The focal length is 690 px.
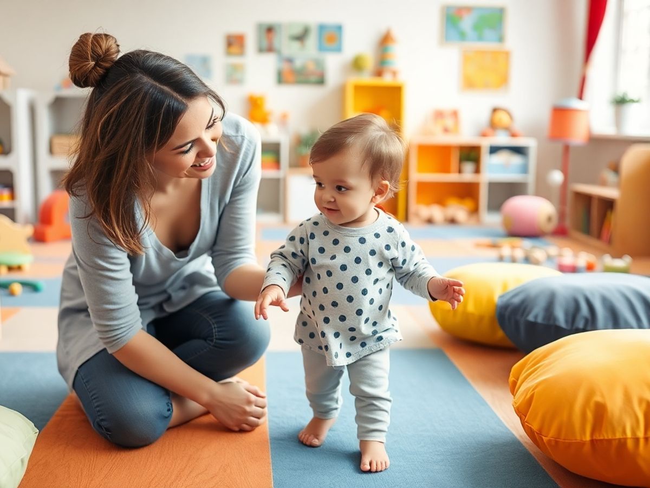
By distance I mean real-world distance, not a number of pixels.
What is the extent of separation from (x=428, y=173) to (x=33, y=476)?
419cm

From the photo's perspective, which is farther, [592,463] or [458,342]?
[458,342]

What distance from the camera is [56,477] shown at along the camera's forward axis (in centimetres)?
126

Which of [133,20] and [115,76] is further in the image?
[133,20]

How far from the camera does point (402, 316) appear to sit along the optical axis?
7.82ft

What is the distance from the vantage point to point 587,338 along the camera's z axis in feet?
4.40

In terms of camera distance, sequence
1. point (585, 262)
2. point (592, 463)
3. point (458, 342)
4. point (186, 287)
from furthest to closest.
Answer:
point (585, 262)
point (458, 342)
point (186, 287)
point (592, 463)

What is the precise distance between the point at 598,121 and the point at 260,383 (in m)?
3.94

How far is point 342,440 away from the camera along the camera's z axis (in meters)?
1.41

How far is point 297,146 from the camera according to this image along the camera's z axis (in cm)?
504

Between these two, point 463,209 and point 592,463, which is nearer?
point 592,463

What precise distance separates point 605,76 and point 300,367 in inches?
151

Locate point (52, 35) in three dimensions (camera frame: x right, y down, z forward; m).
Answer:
(-1.86, -1.43, 4.75)

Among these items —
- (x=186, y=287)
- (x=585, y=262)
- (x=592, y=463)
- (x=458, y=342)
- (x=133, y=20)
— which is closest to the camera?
(x=592, y=463)

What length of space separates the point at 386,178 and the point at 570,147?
394 centimetres

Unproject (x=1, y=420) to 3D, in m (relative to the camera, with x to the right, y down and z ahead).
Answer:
(-0.54, 0.29, 1.15)

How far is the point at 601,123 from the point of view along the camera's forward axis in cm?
485

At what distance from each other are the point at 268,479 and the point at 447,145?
4215 mm

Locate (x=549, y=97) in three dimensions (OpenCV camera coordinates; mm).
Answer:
(1653, -1075, 5105)

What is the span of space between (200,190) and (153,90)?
31cm

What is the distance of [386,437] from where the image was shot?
143 cm

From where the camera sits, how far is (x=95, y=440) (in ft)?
4.63

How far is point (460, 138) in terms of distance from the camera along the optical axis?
15.8ft
